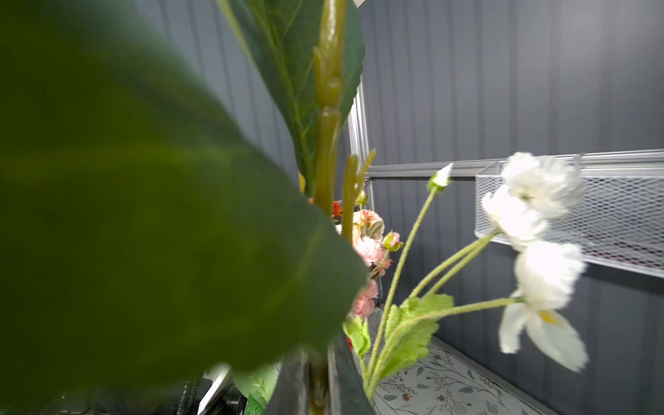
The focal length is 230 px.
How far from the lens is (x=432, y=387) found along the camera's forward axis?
21.11 inches

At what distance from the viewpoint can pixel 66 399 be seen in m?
0.040

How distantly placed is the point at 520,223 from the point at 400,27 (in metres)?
0.631

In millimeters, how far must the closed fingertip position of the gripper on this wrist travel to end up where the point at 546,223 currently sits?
174

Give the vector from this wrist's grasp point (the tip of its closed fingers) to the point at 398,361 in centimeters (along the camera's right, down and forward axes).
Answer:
(6.9, 7.9, 10.6)

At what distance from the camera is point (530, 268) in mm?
142

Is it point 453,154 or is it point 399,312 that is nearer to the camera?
point 399,312

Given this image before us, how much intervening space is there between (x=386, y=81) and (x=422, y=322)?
662 millimetres

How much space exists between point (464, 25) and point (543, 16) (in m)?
0.134

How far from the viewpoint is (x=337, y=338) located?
7.7 cm

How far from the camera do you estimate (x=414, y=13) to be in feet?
1.864

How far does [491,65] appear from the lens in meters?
0.453

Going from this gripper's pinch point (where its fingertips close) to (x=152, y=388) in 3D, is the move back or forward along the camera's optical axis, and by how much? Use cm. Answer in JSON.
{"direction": "back", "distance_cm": 5.0}

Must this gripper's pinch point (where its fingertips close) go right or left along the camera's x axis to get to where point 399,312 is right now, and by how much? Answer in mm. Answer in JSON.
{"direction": "right", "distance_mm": 67}

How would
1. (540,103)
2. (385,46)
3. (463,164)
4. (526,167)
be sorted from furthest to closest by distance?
(385,46)
(463,164)
(540,103)
(526,167)

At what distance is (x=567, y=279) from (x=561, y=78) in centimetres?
42.4

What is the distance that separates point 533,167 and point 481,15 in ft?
1.490

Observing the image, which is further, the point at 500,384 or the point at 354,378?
the point at 500,384

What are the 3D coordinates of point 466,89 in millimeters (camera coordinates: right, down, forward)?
(315, -228, 499)

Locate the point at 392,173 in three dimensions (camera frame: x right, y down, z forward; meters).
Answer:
(0.220, -0.083, 0.709)

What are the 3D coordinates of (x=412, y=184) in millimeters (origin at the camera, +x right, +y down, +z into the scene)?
(267, -48, 676)

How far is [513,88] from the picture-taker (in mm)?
431

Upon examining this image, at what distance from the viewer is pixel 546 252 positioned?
5.46 inches

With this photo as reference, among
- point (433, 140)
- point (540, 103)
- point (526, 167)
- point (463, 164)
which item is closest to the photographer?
point (526, 167)

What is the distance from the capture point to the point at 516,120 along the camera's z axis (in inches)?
17.17

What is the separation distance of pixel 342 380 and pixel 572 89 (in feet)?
1.772

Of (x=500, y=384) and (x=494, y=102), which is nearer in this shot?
(x=494, y=102)
